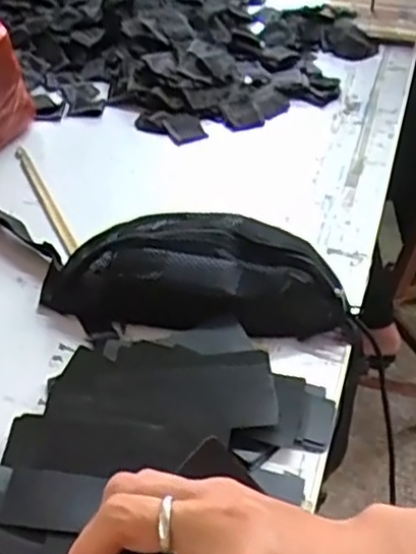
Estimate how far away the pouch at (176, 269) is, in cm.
70.5
